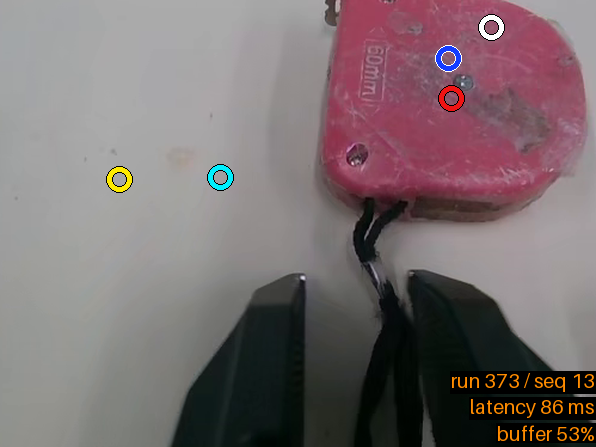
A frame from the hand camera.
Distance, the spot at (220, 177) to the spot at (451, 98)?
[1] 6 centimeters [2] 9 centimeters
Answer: [1] 6 centimeters
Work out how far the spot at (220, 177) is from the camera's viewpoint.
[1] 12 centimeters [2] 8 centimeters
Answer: [1] 12 centimeters
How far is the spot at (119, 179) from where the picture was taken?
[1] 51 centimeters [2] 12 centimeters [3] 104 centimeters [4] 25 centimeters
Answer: [2] 12 centimeters
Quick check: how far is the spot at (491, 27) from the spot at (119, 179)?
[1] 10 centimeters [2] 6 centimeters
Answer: [1] 10 centimeters
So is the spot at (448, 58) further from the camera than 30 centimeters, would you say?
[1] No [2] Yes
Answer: [1] No
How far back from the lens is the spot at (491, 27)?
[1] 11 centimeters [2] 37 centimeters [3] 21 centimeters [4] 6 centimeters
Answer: [1] 11 centimeters
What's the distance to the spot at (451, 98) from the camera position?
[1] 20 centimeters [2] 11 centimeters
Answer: [2] 11 centimeters
